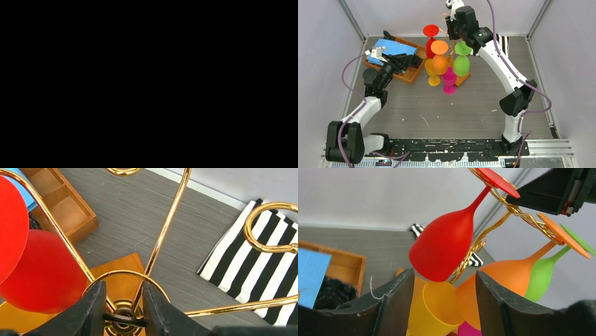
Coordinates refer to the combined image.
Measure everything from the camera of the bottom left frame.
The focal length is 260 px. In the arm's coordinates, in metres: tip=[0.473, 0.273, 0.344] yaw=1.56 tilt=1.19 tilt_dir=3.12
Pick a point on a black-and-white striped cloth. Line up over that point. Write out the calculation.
Black-and-white striped cloth: pixel (290, 267)
Where the gripper would land: (120, 324)
Gap right in the picture ~ 0.316 m
Gap up in the picture ~ 0.101 m
Picture right, in the arm's axes = (cos(yaw), sin(yaw)) = (cos(1.56), sin(1.56)) = (0.011, 1.000)
Picture up, in the arm's axes = (-sin(yaw), cos(yaw)) = (-1.000, 0.011)
Move = gap right * picture right + gap up * picture up = 0.316 * (0.011, 1.000) + 0.101 * (-1.000, 0.011) = (-0.098, 0.317) m
Goal = tip + move = (0.473, 0.273) + (-0.098, 0.317) = (0.375, 0.590) m
Length of the move = sqrt((-0.098)**2 + 0.317**2) = 0.332 m
Already lined up (within 0.02 m)? 0.332 >= 0.02, so no
